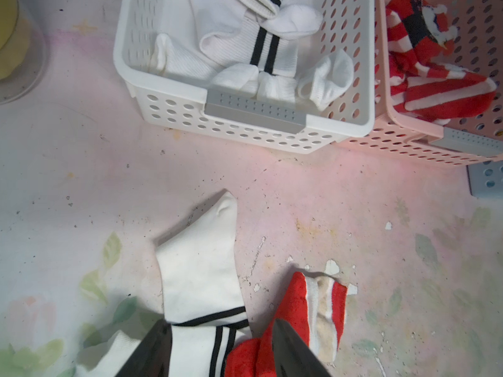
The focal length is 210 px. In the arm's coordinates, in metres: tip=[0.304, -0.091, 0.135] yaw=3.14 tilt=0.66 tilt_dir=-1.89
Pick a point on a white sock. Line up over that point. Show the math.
White sock: pixel (198, 270)
Where the gripper would land: (194, 274)
Gap right in the picture ≈ 0.005 m
Gap up in the picture ≈ 0.004 m
Picture right, in the arm's axes = (cos(yaw), sin(yaw)) = (cos(3.14), sin(3.14)) = (-1.000, 0.002)
Picture up, in the arm's axes = (-sin(yaw), cos(yaw)) = (-0.002, -1.000)
Move = gap right × picture right + gap up × picture up = 0.005 × (-1.000, 0.002) + 0.004 × (-0.002, -1.000) = (-0.005, -0.004) m
New position = tip + move = (0.304, -0.091) + (-0.005, -0.004) = (0.299, -0.095) m
Length of the move = √((-0.005)² + (-0.004)²) = 0.006 m
Lined up before moving (within 0.02 m)? 0.006 < 0.02, so yes
